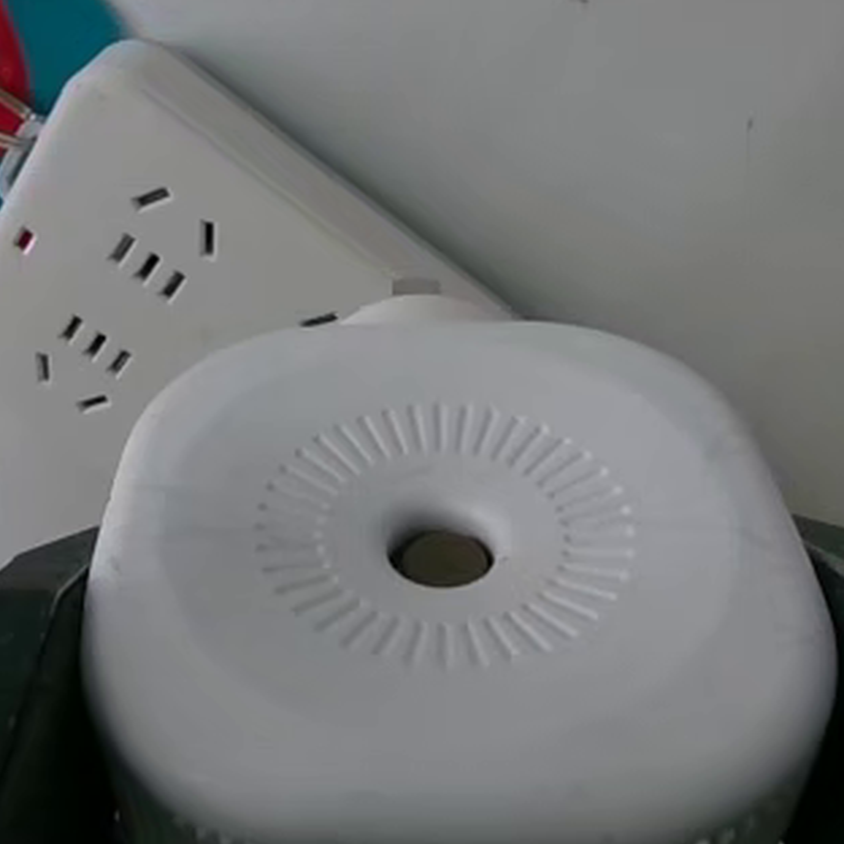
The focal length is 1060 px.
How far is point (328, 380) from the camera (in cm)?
9.5
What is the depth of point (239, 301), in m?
0.240
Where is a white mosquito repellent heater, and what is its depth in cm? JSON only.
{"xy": [461, 634], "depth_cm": 7.6}
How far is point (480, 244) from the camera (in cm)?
23.9
